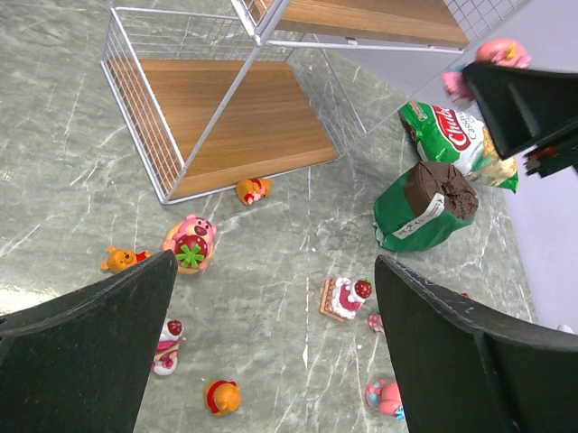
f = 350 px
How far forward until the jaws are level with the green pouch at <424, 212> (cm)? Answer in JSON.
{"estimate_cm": 24.2}

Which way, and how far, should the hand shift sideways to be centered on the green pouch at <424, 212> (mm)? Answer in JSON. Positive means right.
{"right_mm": 194}

